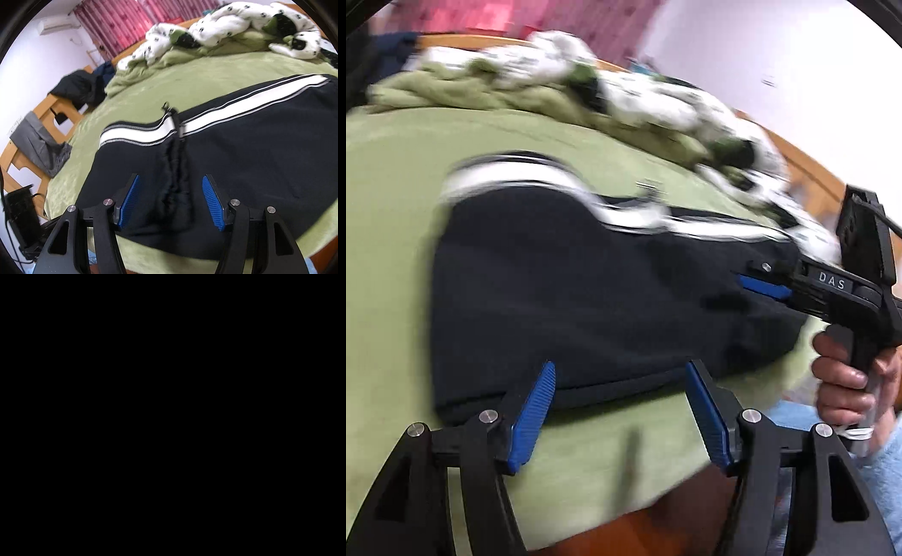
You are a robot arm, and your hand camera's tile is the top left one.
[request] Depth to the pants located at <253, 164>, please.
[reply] 14.7 centimetres.
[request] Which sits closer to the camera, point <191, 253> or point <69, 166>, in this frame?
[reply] Point <191, 253>.
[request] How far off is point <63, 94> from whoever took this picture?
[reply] 68.8 centimetres.
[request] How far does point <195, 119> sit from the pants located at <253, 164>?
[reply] 14.6 centimetres.
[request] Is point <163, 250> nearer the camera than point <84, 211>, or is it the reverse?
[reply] Point <84, 211>.
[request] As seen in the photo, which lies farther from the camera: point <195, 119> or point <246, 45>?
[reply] Point <246, 45>.
